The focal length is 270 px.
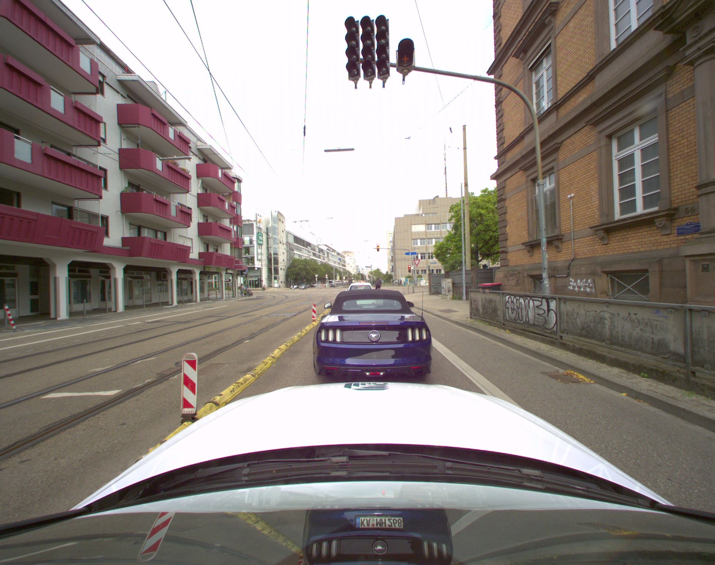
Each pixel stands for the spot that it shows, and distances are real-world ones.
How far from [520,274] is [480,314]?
3426 mm

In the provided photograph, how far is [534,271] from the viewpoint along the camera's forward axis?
9.84 meters

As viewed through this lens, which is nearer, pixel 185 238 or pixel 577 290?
pixel 577 290

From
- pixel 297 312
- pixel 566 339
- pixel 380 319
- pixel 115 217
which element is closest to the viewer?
pixel 380 319

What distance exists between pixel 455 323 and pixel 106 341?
36.1 ft

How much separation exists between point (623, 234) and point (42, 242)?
2091 cm

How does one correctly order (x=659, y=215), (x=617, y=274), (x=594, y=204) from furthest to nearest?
(x=594, y=204), (x=617, y=274), (x=659, y=215)

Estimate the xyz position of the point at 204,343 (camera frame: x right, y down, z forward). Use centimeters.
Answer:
(-421, 164, 714)

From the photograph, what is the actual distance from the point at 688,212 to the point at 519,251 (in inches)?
223

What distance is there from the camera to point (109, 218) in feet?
52.7

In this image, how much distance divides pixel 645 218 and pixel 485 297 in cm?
401

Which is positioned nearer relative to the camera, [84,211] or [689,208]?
[689,208]

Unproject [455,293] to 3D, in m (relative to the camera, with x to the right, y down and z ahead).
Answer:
(6.17, 0.84, 17.69)

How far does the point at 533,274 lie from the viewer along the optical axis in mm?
9913

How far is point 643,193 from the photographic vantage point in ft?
21.6

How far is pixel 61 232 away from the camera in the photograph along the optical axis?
1213cm

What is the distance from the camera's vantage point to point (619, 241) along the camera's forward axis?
6951 millimetres

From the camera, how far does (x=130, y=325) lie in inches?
447

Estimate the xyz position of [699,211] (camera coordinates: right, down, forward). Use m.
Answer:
(6.27, -1.27, 4.98)

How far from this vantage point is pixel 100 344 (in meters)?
7.38

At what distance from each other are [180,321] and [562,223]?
15.5 metres

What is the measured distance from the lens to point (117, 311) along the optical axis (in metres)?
16.5
